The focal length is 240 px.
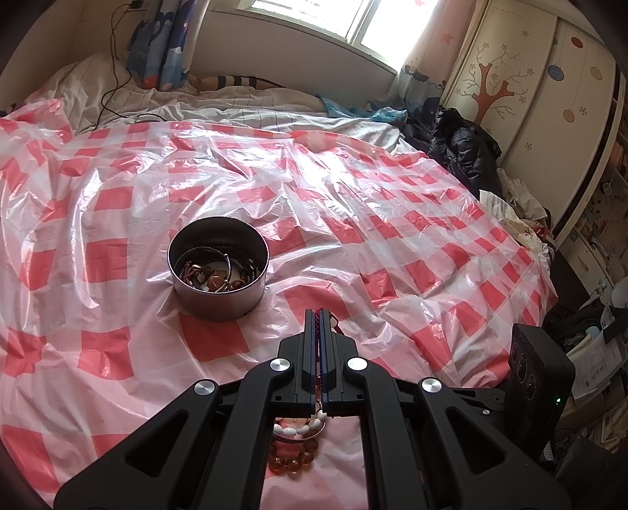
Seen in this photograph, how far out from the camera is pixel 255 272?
0.236 meters

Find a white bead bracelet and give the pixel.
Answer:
(300, 426)

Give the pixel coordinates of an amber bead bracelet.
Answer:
[293,463]

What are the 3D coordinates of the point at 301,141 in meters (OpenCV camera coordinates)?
(-0.030, -0.318, 0.624)

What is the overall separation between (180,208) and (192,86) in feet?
2.486

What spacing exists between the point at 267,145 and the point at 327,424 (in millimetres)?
566

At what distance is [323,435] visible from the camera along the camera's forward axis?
0.493ft

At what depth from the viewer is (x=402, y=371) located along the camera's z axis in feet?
0.673

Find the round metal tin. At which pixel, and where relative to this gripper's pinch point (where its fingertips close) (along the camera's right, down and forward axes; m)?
(220,267), offset (-0.094, -0.022, 0.108)

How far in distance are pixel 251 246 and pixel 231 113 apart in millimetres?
609

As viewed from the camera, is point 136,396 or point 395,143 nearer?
point 136,396

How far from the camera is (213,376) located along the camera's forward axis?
0.537 feet

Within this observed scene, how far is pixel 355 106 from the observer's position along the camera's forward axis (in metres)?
1.198

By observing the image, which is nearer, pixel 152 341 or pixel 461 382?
pixel 152 341

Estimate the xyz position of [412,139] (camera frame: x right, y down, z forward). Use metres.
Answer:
(0.489, -0.565, 1.009)

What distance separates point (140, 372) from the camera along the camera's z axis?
137 mm

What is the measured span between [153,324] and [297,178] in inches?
14.62

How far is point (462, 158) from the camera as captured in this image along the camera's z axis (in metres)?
0.798

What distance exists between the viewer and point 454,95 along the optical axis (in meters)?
1.290

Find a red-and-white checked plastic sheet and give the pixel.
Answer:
[393,243]
